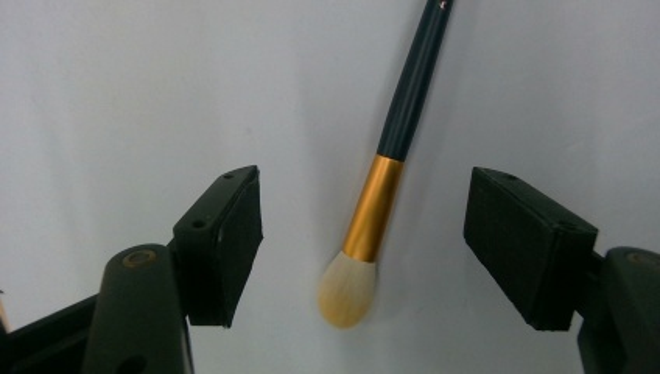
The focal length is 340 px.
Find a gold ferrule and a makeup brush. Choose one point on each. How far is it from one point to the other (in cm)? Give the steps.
Gold ferrule: at (368, 228), depth ≈ 14.8 cm
Makeup brush: at (347, 287), depth ≈ 15.1 cm
Gap in the image plane ≈ 2.8 cm
Depth gap = 15.1 − 14.8 = 0.3 cm
Straight-line distance = √(gap in the image plane² + depth gap²) = √(2.8² + 0.3²) = 2.8 cm
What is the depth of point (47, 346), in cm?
6.1
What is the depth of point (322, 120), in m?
0.152
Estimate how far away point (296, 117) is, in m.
0.153
